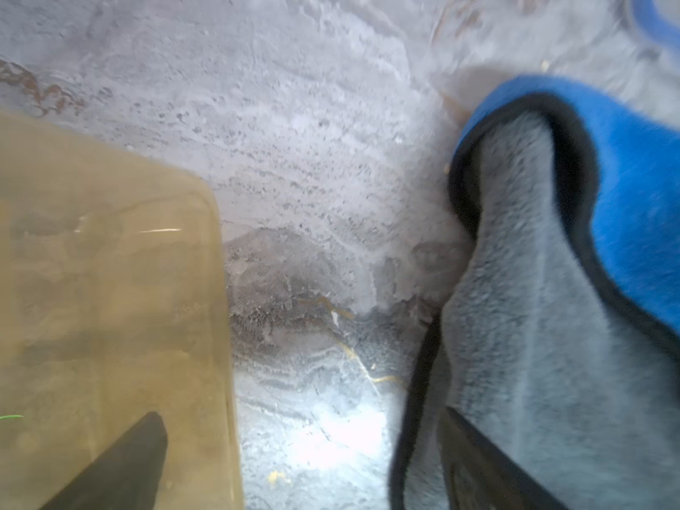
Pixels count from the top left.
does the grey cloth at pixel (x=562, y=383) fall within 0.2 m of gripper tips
yes
